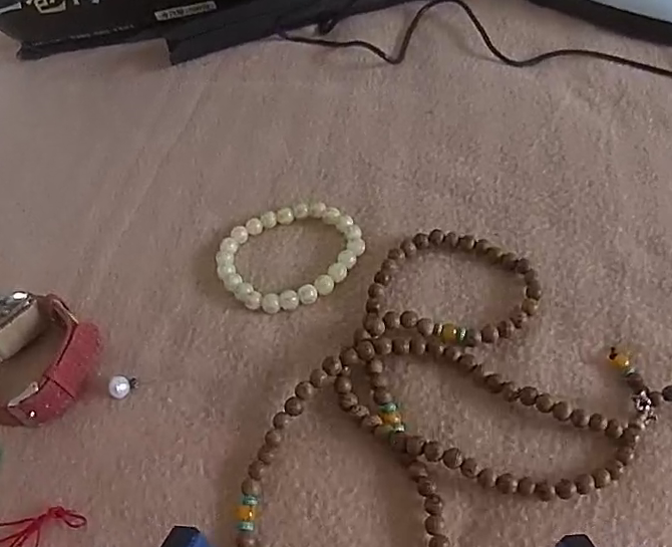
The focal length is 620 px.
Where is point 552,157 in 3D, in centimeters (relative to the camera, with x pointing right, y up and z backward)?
(10.1, 5.8, -27.8)

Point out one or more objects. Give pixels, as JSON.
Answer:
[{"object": "cream bracelet", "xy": [290, 272]}, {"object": "brown bead strand", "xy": [418, 441]}]

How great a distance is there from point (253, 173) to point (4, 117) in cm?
23.4

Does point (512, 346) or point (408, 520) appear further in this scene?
point (512, 346)

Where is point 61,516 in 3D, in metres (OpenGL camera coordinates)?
(-0.104, -0.086, -0.200)

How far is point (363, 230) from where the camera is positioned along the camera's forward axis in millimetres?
265

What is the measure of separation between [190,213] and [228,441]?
12.3 cm

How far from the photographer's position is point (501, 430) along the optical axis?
0.199 m

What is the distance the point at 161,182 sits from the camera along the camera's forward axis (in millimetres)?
310

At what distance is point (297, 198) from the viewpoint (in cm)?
28.4

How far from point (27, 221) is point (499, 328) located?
25.5cm

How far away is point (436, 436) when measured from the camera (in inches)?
7.94

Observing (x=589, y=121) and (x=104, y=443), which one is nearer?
(x=104, y=443)

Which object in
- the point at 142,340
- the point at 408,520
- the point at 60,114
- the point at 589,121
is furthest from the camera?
the point at 60,114

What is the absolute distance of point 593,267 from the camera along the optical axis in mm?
234

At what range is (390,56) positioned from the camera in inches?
13.74

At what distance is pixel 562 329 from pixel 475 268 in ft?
0.140

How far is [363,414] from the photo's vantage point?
207mm
